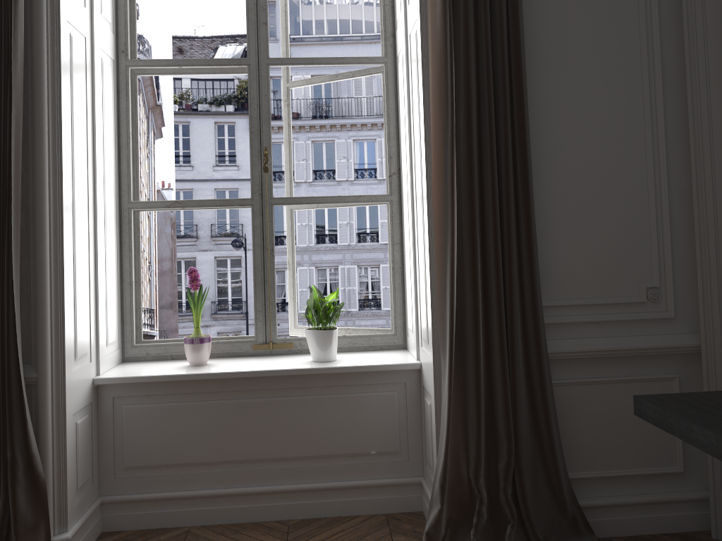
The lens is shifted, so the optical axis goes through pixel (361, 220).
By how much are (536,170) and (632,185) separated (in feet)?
1.40

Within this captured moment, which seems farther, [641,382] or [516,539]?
[641,382]

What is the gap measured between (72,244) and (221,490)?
50.6 inches

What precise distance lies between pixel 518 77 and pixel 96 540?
8.76 feet

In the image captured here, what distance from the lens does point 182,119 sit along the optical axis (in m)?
5.99

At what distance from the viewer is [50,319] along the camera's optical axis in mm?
2457

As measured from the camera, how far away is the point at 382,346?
3250mm

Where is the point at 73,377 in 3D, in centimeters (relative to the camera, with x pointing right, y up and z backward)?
(-118, -65, -256)

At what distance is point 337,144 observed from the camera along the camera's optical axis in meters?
6.16

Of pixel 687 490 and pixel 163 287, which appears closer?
pixel 687 490

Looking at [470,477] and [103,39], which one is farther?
[103,39]

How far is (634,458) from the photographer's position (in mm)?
2623

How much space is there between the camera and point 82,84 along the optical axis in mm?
2759

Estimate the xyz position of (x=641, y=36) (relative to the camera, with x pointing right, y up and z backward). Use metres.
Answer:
(1.22, 0.80, -2.71)

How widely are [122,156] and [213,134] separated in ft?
9.57

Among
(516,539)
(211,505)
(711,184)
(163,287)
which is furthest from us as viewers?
(163,287)

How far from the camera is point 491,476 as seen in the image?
2.43m

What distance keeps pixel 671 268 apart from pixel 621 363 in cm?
46

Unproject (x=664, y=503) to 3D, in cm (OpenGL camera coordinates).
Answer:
(127, -118, -260)

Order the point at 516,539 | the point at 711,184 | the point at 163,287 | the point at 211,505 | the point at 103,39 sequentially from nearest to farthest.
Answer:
the point at 516,539, the point at 711,184, the point at 211,505, the point at 103,39, the point at 163,287

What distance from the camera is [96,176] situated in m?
2.87

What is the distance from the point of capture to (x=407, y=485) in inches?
114

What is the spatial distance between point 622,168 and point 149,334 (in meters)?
4.59
